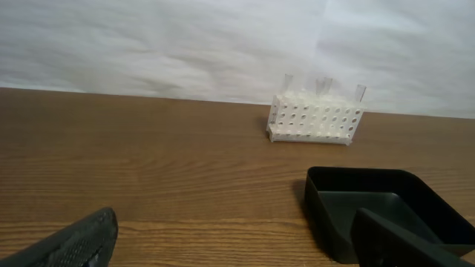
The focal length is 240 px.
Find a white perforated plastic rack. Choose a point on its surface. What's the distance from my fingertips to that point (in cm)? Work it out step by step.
Where the fingertips would meet: at (233, 222), depth ≈ 9.7 cm
White perforated plastic rack: at (312, 117), depth ≈ 46.6 cm
Ahead = object depth - fingertip depth = 46.6 - 9.7 = 36.9 cm
Right of the fingertips ≈ 15.5 cm
Down from the fingertips ≈ -6.8 cm
Distance = √(ahead² + right² + down²) = √(36.9² + 15.5² + (-6.8)²) = 40.6 cm
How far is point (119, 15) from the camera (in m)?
0.510
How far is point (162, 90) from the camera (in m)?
0.608
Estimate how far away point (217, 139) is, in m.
0.477
